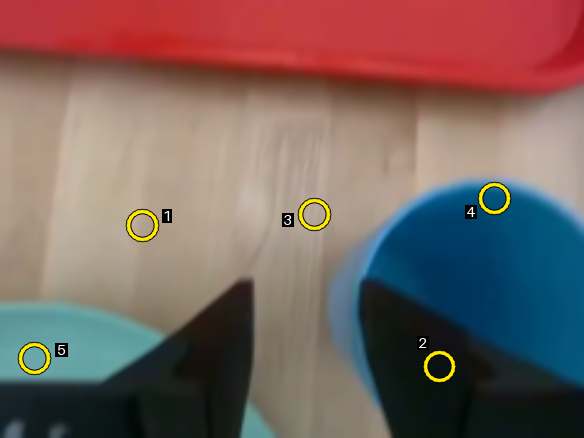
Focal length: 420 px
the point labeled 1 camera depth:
21 cm
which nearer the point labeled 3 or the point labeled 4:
the point labeled 4
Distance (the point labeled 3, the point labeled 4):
10 cm
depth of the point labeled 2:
7 cm
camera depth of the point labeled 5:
18 cm
